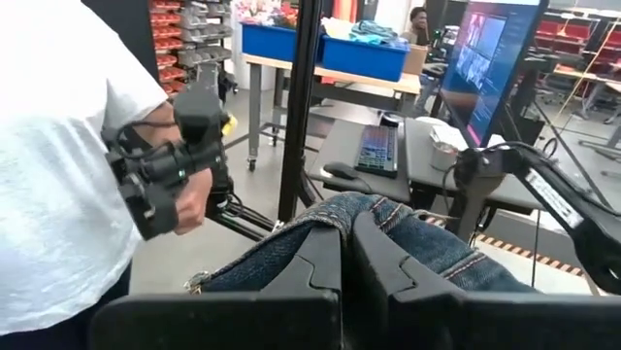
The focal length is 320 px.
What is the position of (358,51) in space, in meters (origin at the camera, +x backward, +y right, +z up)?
(-2.241, 0.337, 0.893)

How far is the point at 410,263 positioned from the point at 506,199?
3.652ft

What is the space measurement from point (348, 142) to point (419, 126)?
34.9cm

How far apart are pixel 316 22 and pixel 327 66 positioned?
1893mm

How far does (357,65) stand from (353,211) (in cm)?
235.3

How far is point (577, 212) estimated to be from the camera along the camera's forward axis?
40.4 cm

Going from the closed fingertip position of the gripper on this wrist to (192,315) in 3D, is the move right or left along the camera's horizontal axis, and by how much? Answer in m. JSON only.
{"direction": "left", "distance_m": 0.024}

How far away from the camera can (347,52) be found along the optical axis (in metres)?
2.28

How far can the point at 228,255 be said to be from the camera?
193.9cm

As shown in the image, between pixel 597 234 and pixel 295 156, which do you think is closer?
pixel 597 234

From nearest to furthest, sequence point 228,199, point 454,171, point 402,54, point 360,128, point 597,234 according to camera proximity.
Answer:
point 597,234
point 454,171
point 228,199
point 360,128
point 402,54

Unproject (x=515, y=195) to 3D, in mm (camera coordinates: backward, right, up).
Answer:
(-1015, 665, -64)

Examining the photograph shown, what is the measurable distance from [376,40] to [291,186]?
75.03 inches

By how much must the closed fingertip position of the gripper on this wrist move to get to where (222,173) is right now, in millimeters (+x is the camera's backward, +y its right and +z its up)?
(-712, -242, 26)

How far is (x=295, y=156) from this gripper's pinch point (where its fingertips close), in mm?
569

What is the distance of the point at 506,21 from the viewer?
0.91m

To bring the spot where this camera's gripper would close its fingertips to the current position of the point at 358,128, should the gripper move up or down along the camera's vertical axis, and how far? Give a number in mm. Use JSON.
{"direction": "up", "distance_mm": 241}

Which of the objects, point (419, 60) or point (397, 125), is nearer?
point (397, 125)

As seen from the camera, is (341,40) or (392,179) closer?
(392,179)

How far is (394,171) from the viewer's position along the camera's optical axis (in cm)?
110.1

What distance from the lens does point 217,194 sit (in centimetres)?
85.9

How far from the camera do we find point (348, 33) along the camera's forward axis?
2.32 meters

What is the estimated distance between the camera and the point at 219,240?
204.0cm

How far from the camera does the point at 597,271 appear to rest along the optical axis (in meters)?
0.37

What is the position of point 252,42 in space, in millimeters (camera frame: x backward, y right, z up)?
(-2373, -444, 1012)

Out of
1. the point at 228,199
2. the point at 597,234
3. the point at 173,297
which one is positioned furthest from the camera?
the point at 228,199

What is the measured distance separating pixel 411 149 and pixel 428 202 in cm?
25.8
